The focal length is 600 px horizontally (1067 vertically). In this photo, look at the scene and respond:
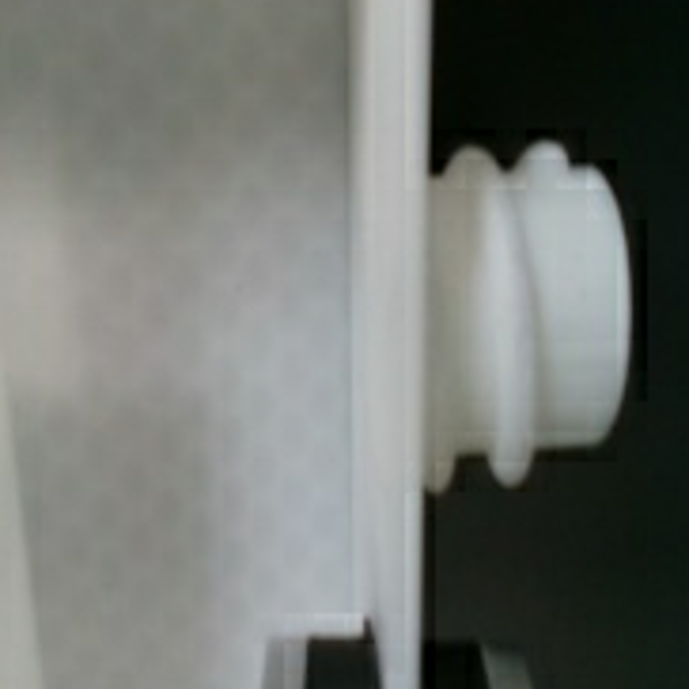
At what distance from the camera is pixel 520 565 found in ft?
0.432

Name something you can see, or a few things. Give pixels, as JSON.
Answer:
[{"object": "round ribbed knob", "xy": [539, 300]}, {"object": "thin upright wall", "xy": [391, 327]}]

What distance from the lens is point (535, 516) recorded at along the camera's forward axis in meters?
0.130

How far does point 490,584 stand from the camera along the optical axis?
0.433 ft

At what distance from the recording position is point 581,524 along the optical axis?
0.131 meters
